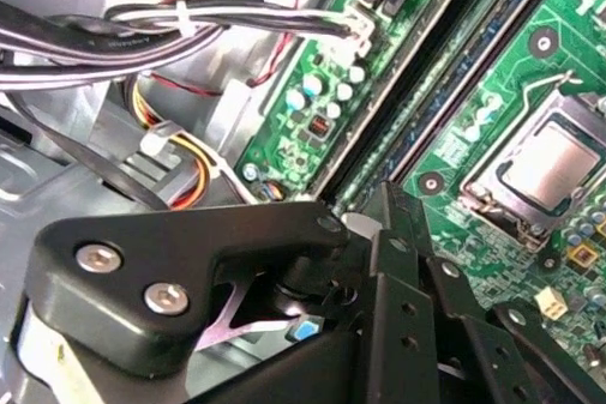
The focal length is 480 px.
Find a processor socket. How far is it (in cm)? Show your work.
Pixel: (532, 179)
Edge pixels: (490, 221), (599, 112)
Apparent size = sqrt((599 - 490)**2 + (221 - 112)**2) = 154 px
Physical size ~ 6.6 cm
Distance from the camera = focal length * physical size / apparent size = 480 * 6.6 / 154 = 20.6 cm
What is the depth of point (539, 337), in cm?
11.9
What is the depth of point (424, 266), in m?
0.133
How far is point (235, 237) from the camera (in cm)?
9.6
